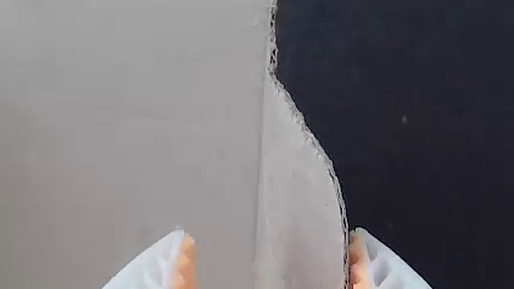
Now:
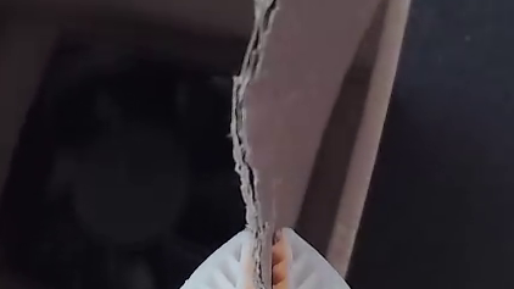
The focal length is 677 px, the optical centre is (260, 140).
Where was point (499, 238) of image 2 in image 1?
out of view
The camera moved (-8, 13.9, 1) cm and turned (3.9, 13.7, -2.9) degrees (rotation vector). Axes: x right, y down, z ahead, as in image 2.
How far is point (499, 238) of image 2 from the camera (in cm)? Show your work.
Match in image 1: out of view, so can't triangulate
Depth ≈ 23.4 cm
